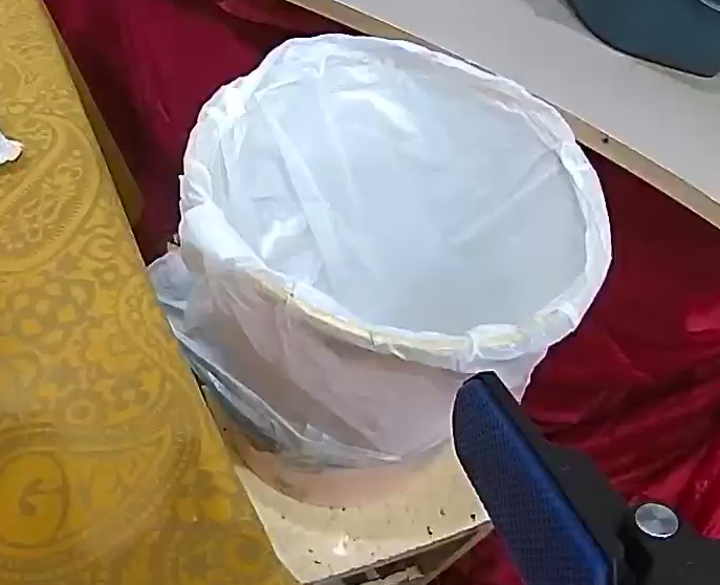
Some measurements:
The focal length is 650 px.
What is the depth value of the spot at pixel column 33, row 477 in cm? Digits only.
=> 23.0
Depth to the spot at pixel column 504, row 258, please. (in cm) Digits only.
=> 47.7
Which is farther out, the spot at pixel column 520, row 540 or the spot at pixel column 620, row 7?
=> spot at pixel column 620, row 7
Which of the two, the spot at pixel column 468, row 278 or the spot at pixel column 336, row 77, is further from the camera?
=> spot at pixel column 468, row 278
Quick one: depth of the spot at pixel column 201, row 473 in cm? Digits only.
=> 25.0
